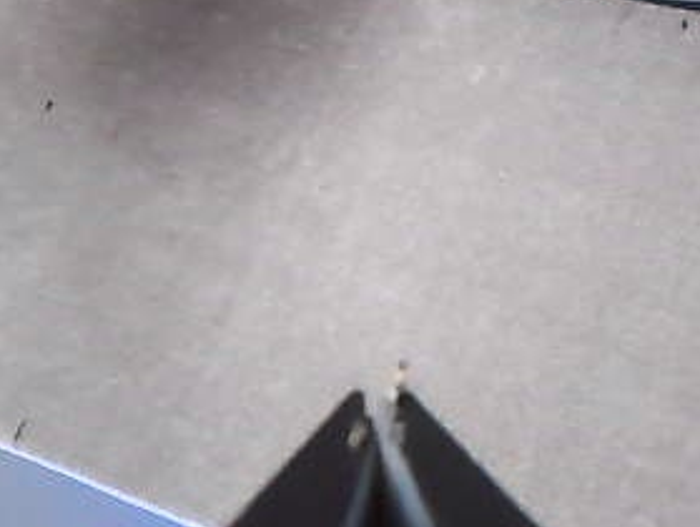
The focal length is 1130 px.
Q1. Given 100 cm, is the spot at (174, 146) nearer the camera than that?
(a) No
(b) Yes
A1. b

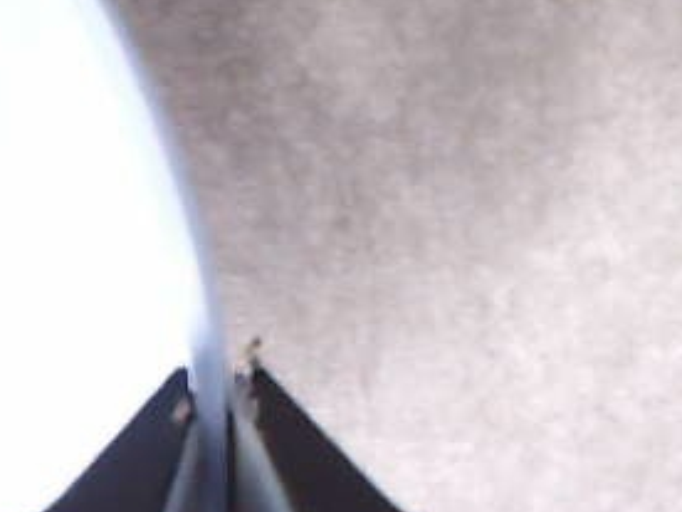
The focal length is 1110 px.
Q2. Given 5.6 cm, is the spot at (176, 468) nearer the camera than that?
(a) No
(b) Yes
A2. a

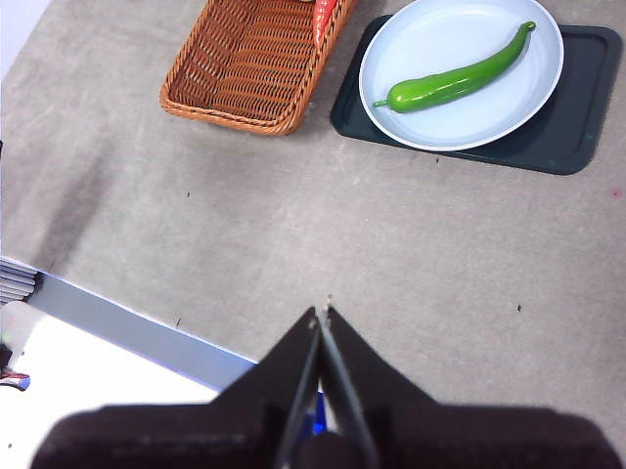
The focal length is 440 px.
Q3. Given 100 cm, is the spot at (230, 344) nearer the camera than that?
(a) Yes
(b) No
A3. a

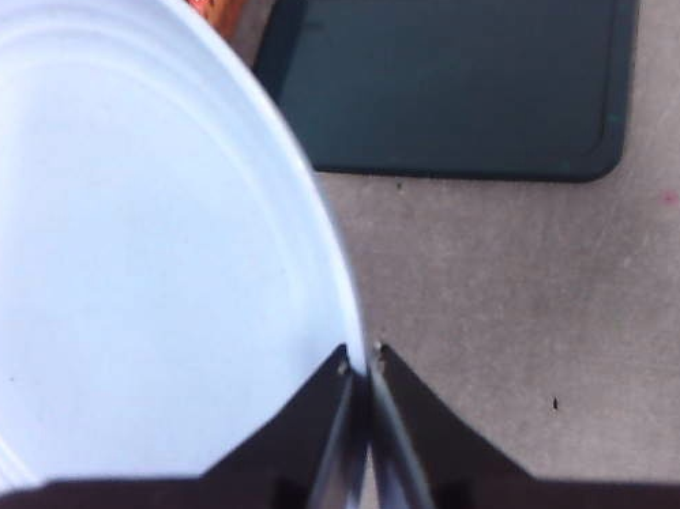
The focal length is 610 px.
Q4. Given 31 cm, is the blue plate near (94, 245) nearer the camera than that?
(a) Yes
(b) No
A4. a

